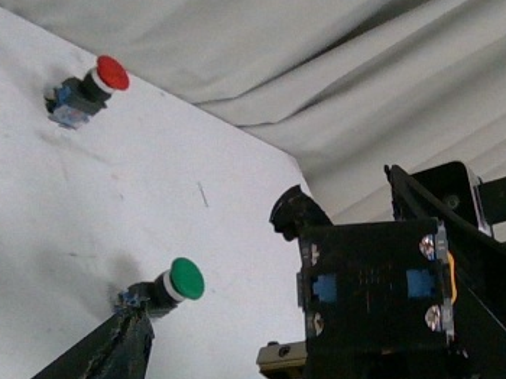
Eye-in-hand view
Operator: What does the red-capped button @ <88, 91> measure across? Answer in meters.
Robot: 0.038 meters.
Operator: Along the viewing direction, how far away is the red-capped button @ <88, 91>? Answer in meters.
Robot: 0.535 meters.
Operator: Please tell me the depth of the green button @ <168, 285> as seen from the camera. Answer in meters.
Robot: 0.470 meters.
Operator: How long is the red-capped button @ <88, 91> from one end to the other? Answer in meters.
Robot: 0.081 meters.
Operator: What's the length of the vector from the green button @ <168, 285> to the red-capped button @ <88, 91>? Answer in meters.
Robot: 0.204 meters.
